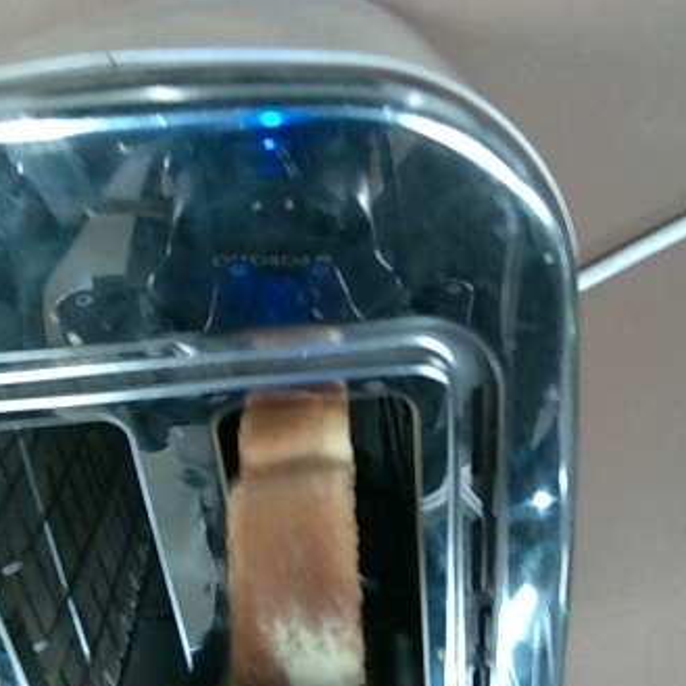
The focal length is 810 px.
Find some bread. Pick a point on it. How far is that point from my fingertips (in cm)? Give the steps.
Where the fingertips would meet: at (308, 681), depth ~ 16.4 cm
Bread: at (295, 591), depth ~ 12.1 cm
Ahead = object depth - fingertip depth = 12.1 - 16.4 = -4.3 cm
Right of the fingertips ~ 0.1 cm
Down from the fingertips ~ -2.9 cm
Straight-line distance = sqrt(ahead**2 + right**2 + down**2) = sqrt((-4.3)**2 + 0.1**2 + (-2.9)**2) = 5.2 cm
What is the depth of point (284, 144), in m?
0.122
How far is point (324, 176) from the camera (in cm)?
12.5
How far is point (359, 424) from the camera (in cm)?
17.0
